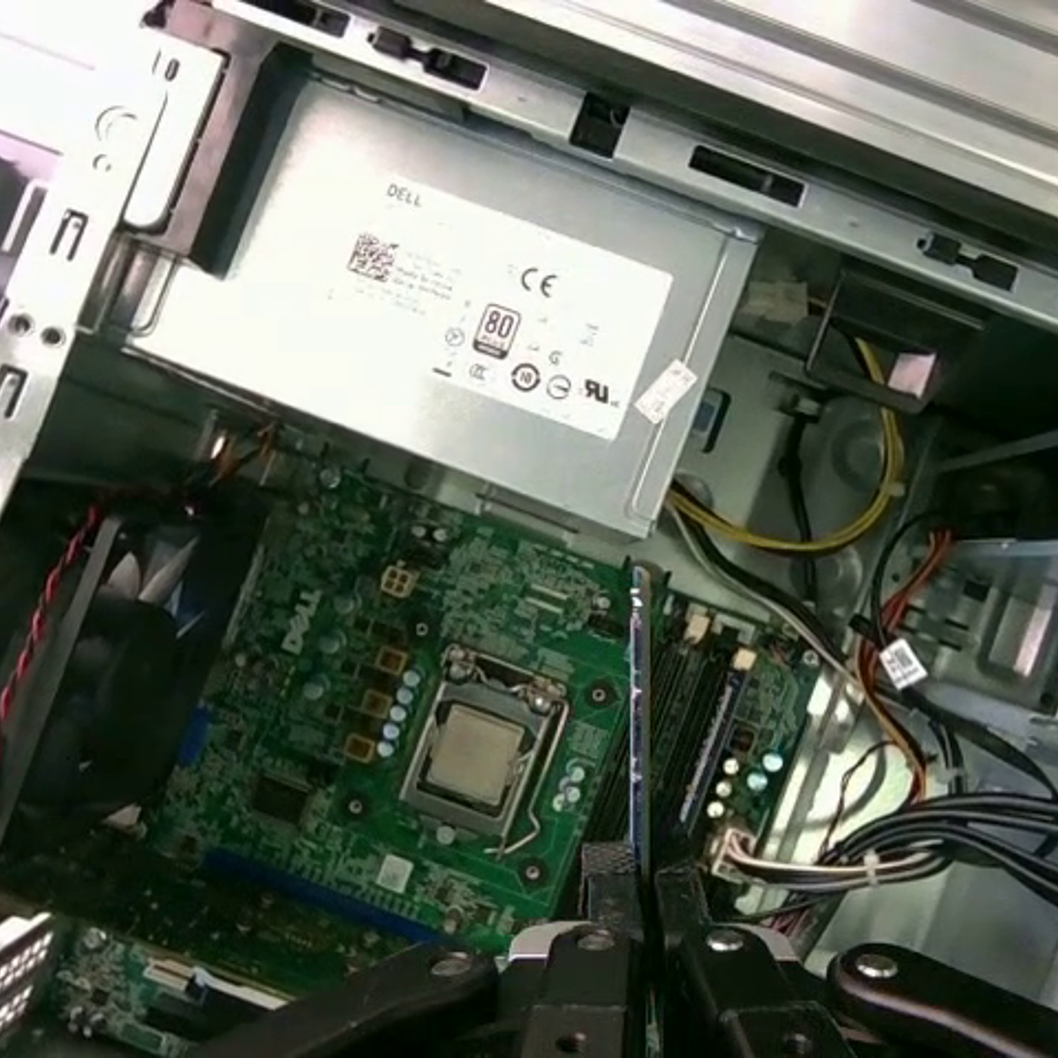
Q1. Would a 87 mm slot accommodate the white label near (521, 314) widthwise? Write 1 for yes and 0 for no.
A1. 1

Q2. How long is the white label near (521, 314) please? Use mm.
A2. approx. 75 mm

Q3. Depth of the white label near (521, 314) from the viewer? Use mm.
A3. approx. 209 mm

